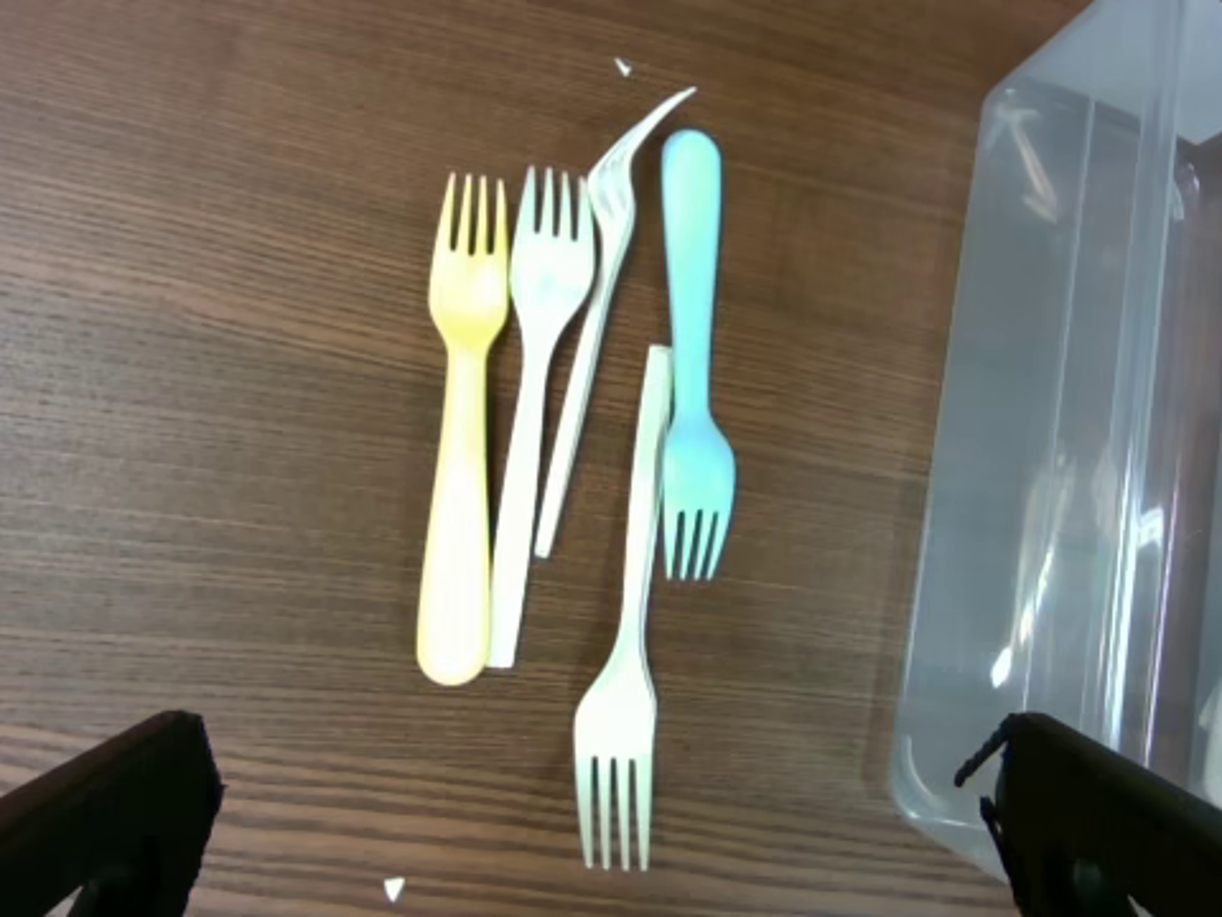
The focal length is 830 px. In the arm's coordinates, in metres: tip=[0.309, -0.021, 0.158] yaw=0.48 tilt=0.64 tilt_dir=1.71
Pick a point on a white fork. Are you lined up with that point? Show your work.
White fork: pixel (617, 714)
Spot straight below the gripper: (475, 640)
Gap right in the image ≈ 0.045 m
Gap up in the image ≈ -0.024 m
Image right, in the arm's axes = (cos(yaw), sin(yaw)) = (cos(0.48), sin(0.48)) = (0.887, 0.462)
Image up, in the arm's axes = (-sin(yaw), cos(yaw)) = (-0.462, 0.887)
Move = gap right × image right + gap up × image up = 0.045 × (0.887, 0.462) + (-0.024) × (-0.462, 0.887) = (0.051, 0.000) m
Goal = tip + move = (0.309, -0.021) + (0.051, 0.000) = (0.360, -0.021) m
Length of the move = √(0.051² + 0.000²) = 0.051 m
Lined up (within 0.02 m)? 0.051 ≥ 0.02, so no
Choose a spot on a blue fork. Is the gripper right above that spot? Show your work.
Blue fork: pixel (701, 472)
Spot straight below the gripper: (475, 640)
Gap right in the image ≈ 0.072 m
Gap up in the image ≈ 0.054 m
Image right, in the arm's axes = (cos(yaw), sin(yaw)) = (cos(0.48), sin(0.48)) = (0.887, 0.462)
Image up, in the arm's axes = (-sin(yaw), cos(yaw)) = (-0.462, 0.887)
Move = gap right × image right + gap up × image up = 0.072 × (0.887, 0.462) + 0.054 × (-0.462, 0.887) = (0.039, 0.081) m
Goal = tip + move = (0.309, -0.021) + (0.039, 0.081) = (0.348, 0.060) m
Length of the move = √(0.039² + 0.081²) = 0.090 m
Lined up (within 0.02 m)? 0.090 ≥ 0.02, so no
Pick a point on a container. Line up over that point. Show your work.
Container: pixel (1195, 215)
Spot straight below the gripper: (475, 640)
Gap right in the image ≈ 0.307 m
Gap up in the image ≈ 0.177 m
Image right, in the arm's axes = (cos(yaw), sin(yaw)) = (cos(0.48), sin(0.48)) = (0.887, 0.462)
Image up, in the arm's axes = (-sin(yaw), cos(yaw)) = (-0.462, 0.887)
Move = gap right × image right + gap up × image up = 0.307 × (0.887, 0.462) + 0.177 × (-0.462, 0.887) = (0.191, 0.299) m
Goal = tip + move = (0.309, -0.021) + (0.191, 0.299) = (0.500, 0.278) m
Length of the move = √(0.191² + 0.299²) = 0.355 m
Lined up before moving (within 0.02 m)? 0.355 ≥ 0.02, so no
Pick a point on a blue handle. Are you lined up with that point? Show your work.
Blue handle: pixel (691, 177)
Spot straight below the gripper: (475, 640)
Gap right in the image ≈ 0.071 m
Gap up in the image ≈ 0.159 m
Image right, in the arm's axes = (cos(yaw), sin(yaw)) = (cos(0.48), sin(0.48)) = (0.887, 0.462)
Image up, in the arm's axes = (-sin(yaw), cos(yaw)) = (-0.462, 0.887)
Move = gap right × image right + gap up × image up = 0.071 × (0.887, 0.462) + 0.159 × (-0.462, 0.887) = (-0.010, 0.174) m
Goal = tip + move = (0.309, -0.021) + (-0.010, 0.174) = (0.299, 0.153) m
Length of the move = √((-0.010)² + 0.174²) = 0.174 m
Lined up (within 0.02 m)? 0.174 ≥ 0.02, so no
